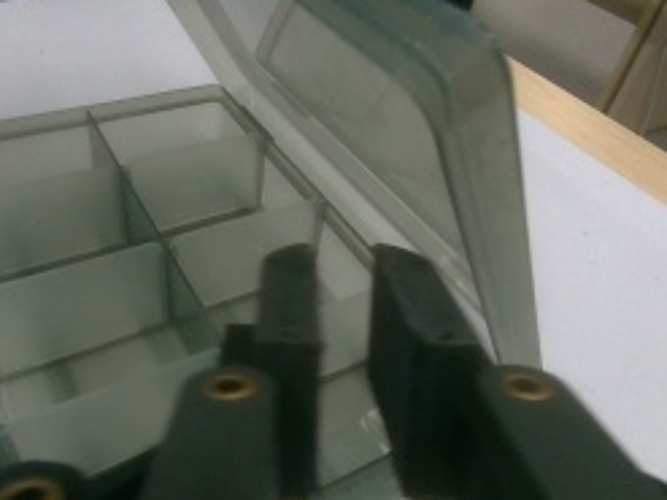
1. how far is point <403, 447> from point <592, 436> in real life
approx 27mm
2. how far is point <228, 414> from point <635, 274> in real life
approx 276mm
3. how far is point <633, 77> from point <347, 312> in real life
approx 1768mm
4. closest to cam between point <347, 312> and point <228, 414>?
Should be point <228, 414>.
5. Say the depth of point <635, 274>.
About 292mm from the camera.
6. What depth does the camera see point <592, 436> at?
Approximately 63mm.
